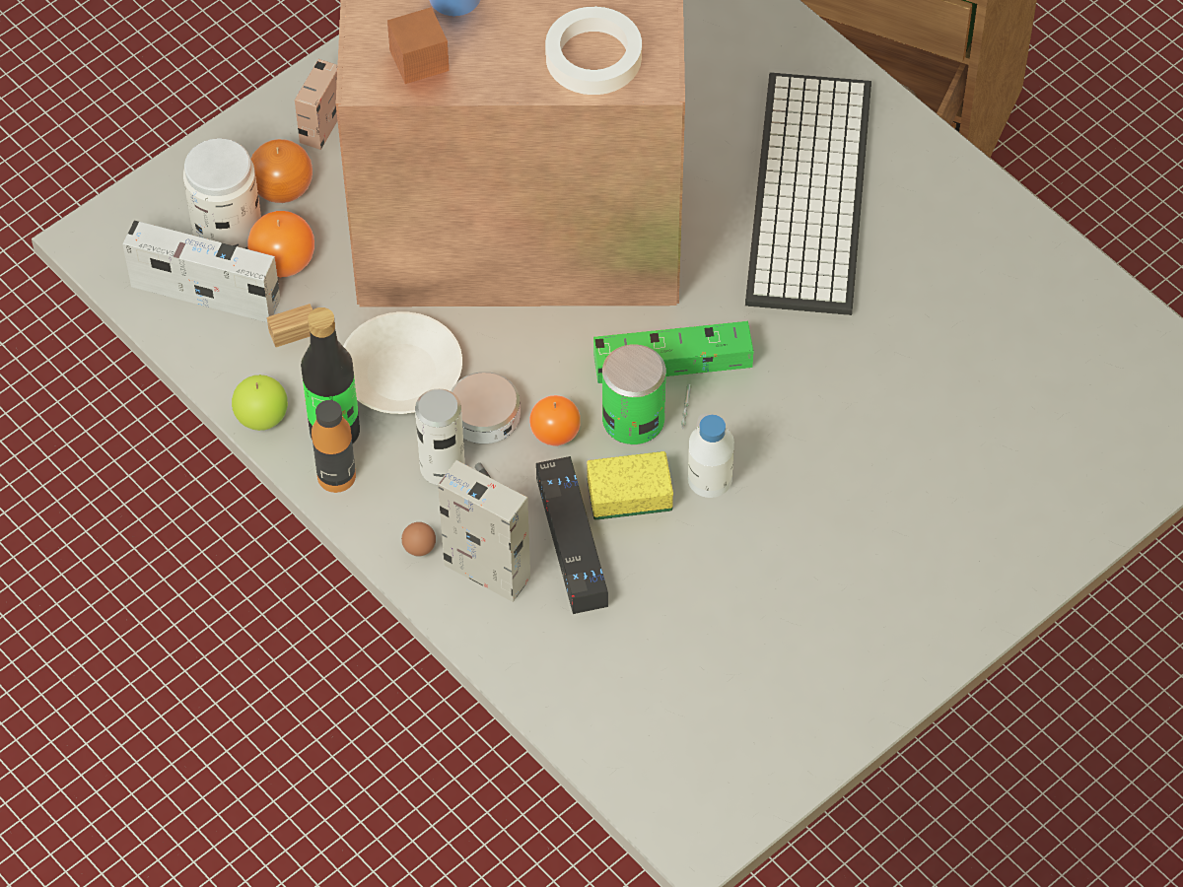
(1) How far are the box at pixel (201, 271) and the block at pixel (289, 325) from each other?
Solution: Roughly 0.4 ft in a straight line.
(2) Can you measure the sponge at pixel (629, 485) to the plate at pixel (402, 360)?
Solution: 1.1 ft
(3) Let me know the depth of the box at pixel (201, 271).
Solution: Approximately 13.4 ft.
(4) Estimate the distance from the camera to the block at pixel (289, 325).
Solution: The depth is 13.4 ft.
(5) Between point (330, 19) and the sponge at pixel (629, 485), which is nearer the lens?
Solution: Going with the sponge at pixel (629, 485).
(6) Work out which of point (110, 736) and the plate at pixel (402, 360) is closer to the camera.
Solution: The plate at pixel (402, 360), I think.
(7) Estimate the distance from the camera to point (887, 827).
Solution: It's about 15.6 ft away.
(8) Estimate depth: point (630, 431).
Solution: Its depth is about 13.1 ft.
